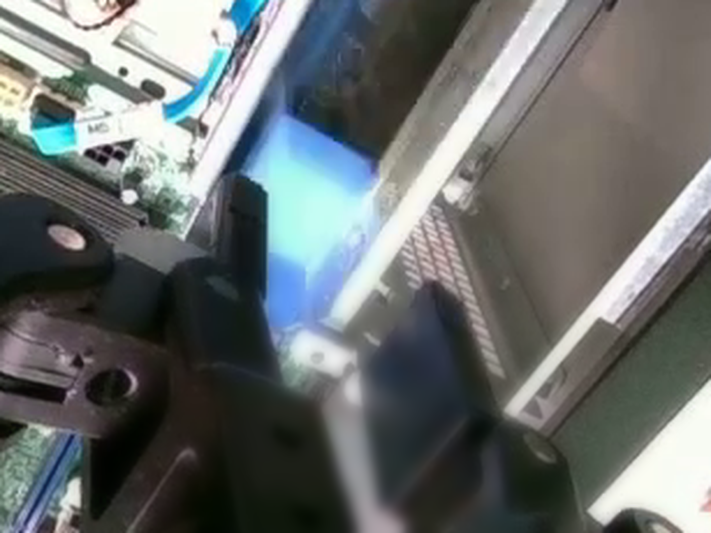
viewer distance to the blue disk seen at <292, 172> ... 17.5 centimetres
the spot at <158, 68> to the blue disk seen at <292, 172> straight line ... 15.8 centimetres
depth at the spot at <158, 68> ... 31.5 centimetres
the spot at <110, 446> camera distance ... 11.0 centimetres
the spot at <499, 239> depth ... 30.4 centimetres
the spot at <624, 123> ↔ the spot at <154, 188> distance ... 15.7 centimetres
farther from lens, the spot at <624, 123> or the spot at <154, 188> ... The spot at <154, 188>
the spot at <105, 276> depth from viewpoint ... 10.8 centimetres
